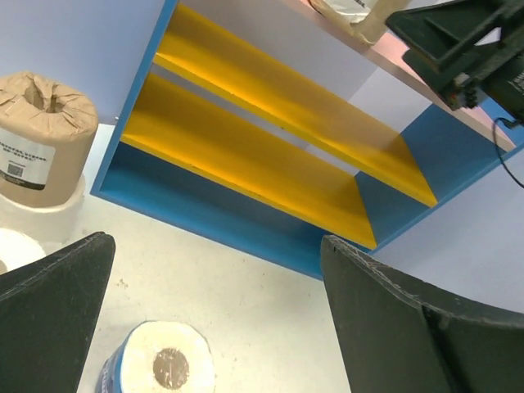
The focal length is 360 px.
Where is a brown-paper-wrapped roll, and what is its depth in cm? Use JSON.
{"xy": [37, 115], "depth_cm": 35.0}
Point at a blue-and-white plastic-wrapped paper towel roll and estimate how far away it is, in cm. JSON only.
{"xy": [160, 362], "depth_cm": 36.1}
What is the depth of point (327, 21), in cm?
38.4
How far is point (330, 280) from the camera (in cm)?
13.4
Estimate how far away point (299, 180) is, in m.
0.67
